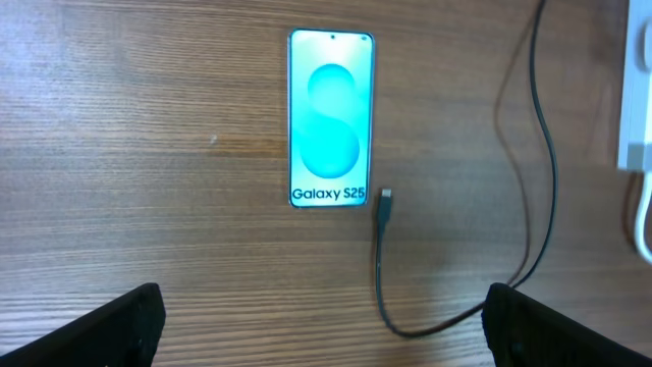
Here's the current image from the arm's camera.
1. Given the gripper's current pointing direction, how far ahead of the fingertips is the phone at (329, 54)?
Ignoring sideways offset, the phone at (329, 54) is ahead of the fingertips along the approach axis by 215 millimetres.
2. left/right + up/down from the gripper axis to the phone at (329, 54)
In the end effector's frame, pointing the fingers straight at the phone at (329, 54) calls for a shift of 3 millimetres right and 49 millimetres up.
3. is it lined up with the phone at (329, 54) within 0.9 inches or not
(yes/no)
No.
